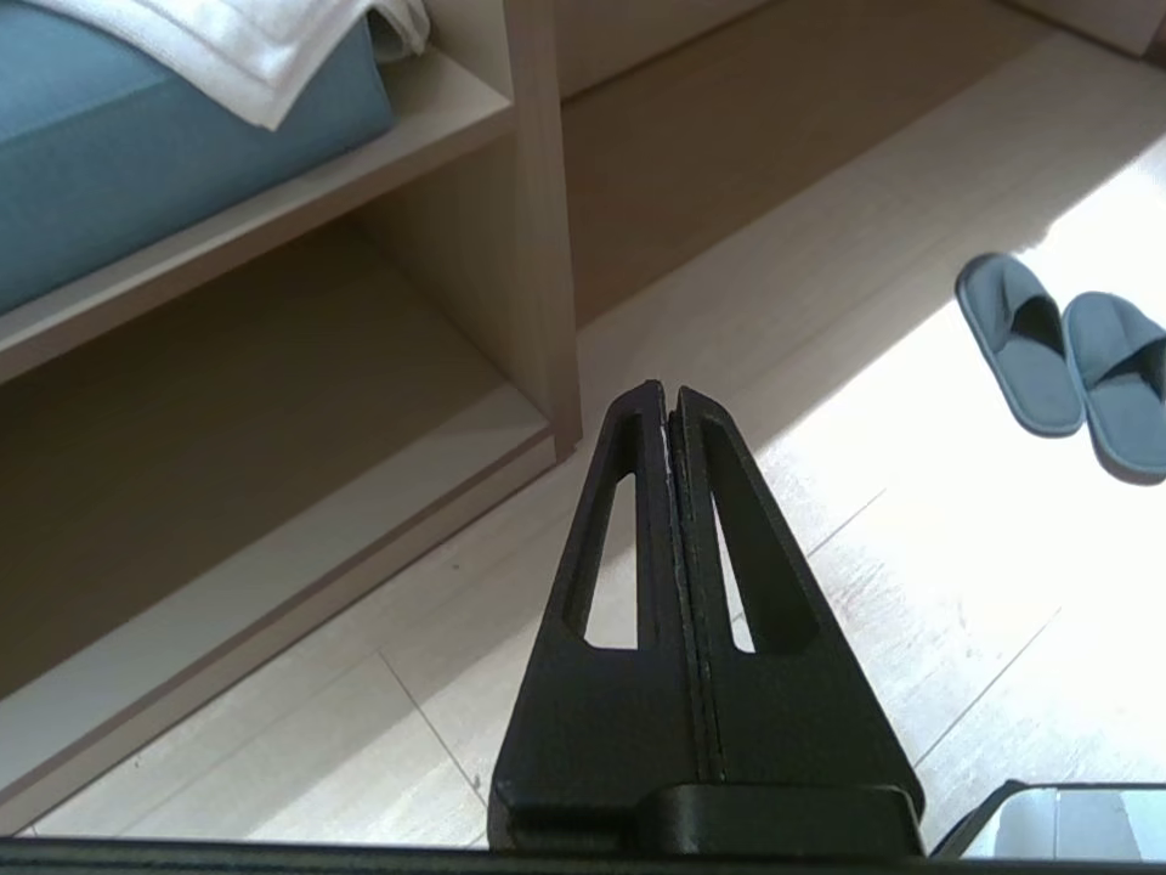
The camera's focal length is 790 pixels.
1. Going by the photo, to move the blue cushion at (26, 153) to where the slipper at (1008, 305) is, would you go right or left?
right
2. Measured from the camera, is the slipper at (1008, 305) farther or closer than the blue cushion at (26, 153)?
farther
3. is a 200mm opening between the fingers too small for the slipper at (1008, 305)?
No.
